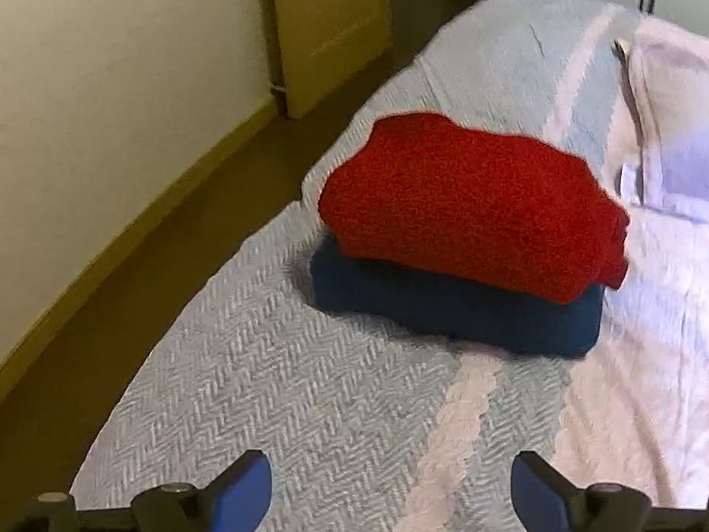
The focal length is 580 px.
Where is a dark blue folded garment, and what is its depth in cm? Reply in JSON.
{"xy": [456, 311], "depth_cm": 52.5}
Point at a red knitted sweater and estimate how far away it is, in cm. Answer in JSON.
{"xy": [471, 205], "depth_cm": 49.3}
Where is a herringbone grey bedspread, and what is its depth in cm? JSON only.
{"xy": [282, 387], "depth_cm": 48.9}
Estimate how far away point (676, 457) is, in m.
0.46
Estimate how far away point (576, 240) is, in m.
0.48
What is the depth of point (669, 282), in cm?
58.6
